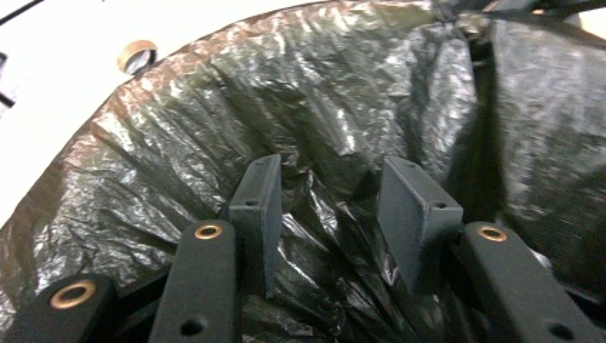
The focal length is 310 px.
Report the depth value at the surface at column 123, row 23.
0.357 m
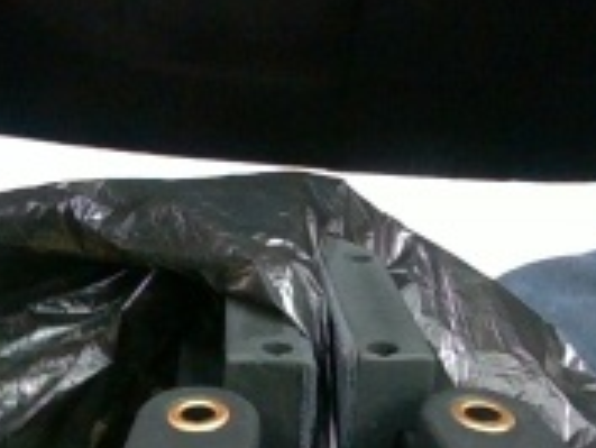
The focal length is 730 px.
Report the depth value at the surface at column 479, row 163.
1.376 m
